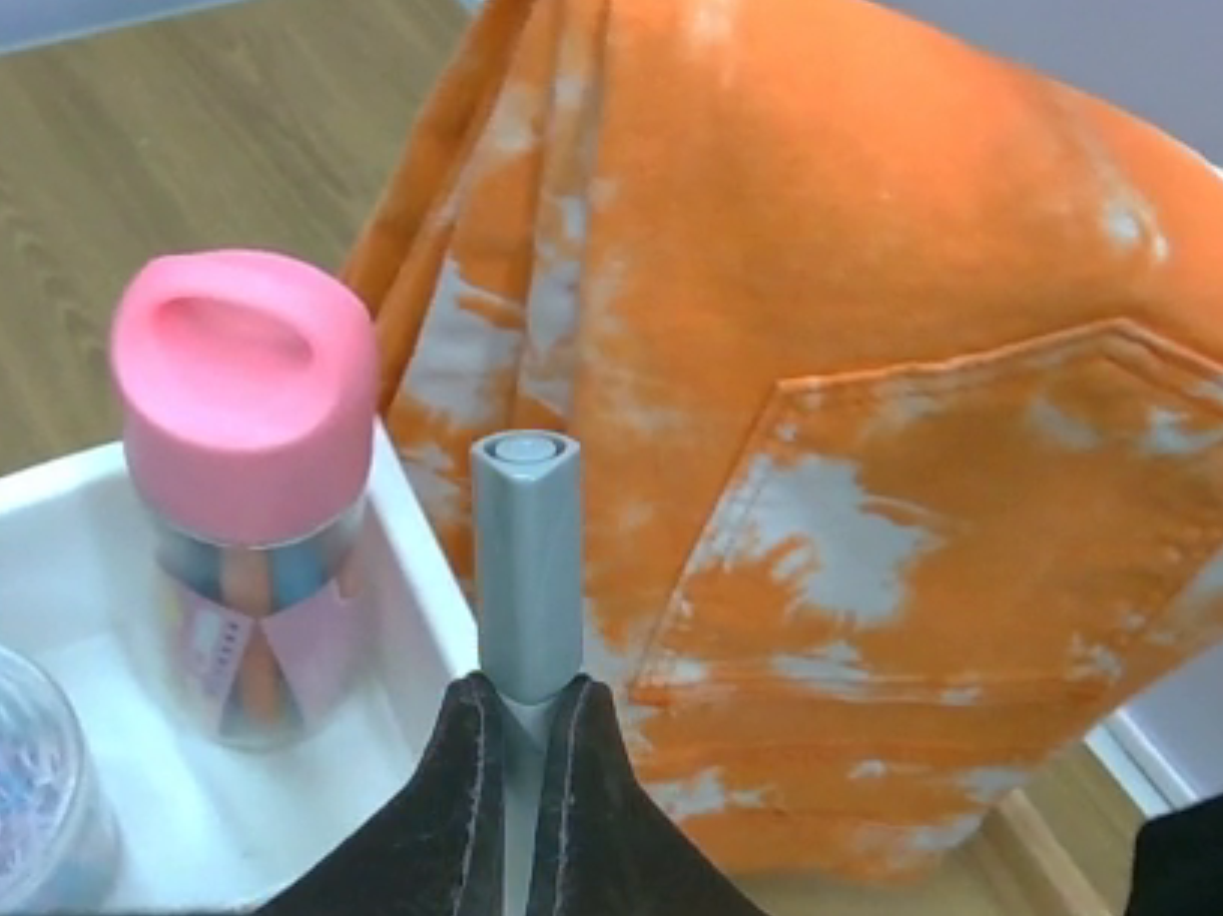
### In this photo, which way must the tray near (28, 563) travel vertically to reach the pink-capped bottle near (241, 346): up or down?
up

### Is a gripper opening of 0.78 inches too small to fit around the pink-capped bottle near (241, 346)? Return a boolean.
true

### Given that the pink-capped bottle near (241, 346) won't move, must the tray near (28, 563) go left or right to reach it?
right

